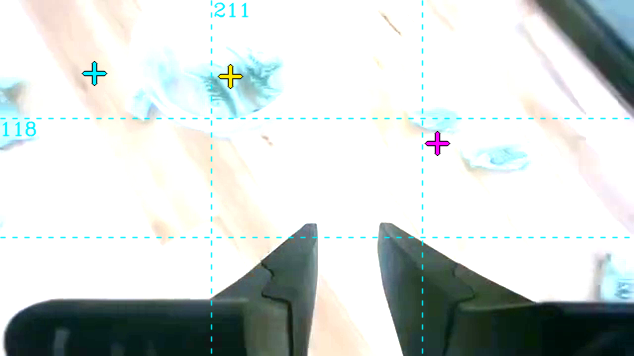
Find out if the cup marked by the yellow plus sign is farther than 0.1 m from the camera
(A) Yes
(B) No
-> A
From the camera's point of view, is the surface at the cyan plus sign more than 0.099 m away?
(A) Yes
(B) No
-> A
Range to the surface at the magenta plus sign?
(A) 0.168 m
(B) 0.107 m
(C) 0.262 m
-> C
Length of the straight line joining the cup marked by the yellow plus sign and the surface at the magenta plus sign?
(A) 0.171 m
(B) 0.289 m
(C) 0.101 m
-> A
